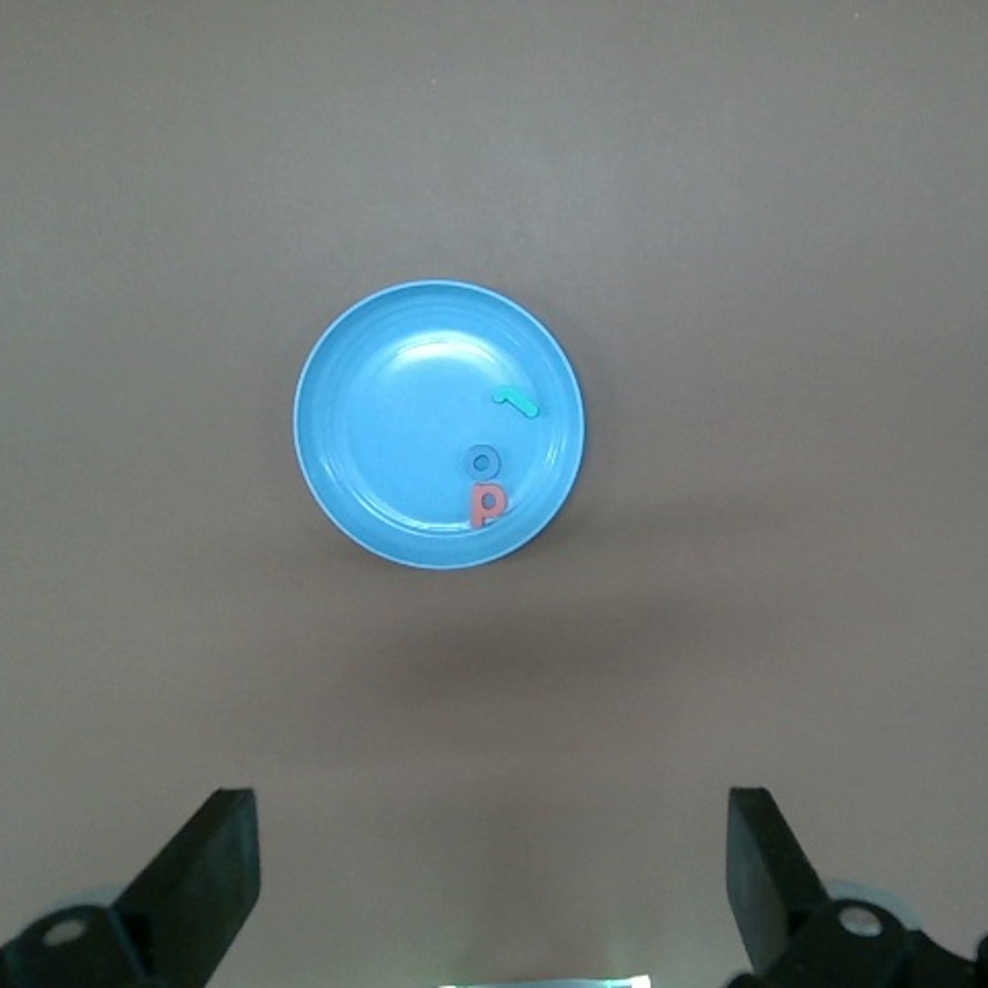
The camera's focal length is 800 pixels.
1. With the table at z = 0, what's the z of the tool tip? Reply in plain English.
The drop is 0.420 metres.
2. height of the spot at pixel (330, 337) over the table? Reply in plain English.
It's 0.020 metres up.
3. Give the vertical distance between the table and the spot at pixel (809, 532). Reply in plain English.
Its height is 0.000 metres.
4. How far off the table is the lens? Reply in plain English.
It's 0.570 metres up.
